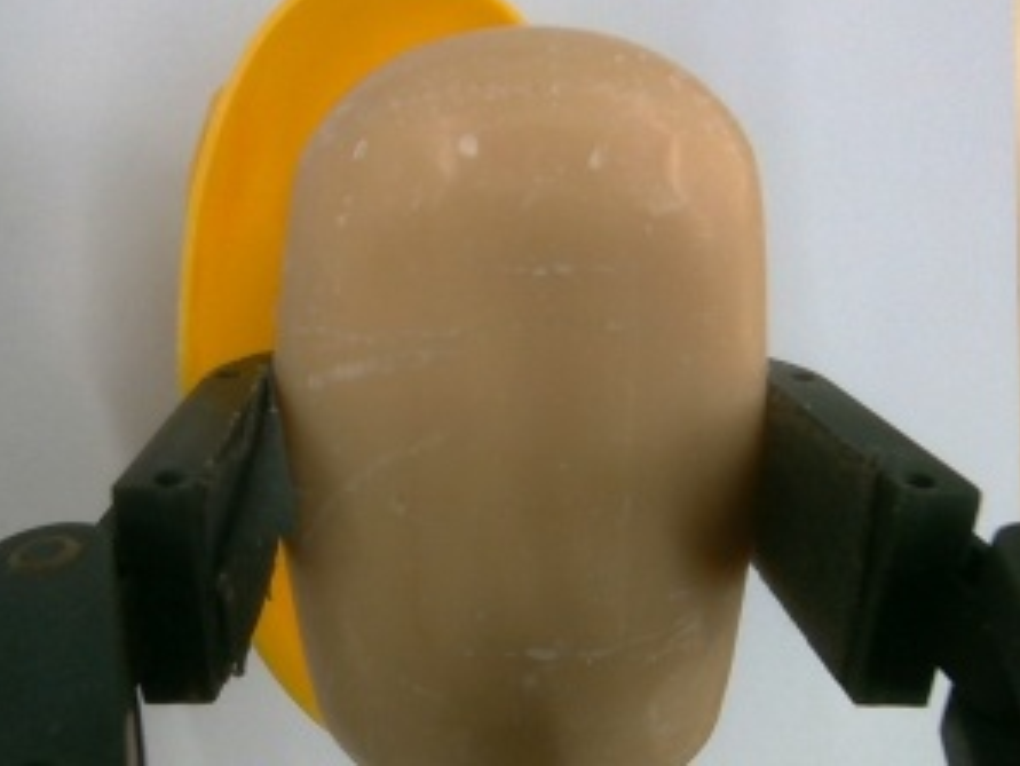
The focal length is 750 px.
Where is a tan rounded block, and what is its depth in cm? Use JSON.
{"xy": [520, 348], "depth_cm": 7.5}
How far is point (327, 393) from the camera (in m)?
0.082
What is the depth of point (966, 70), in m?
0.236
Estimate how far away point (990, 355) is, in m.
0.262
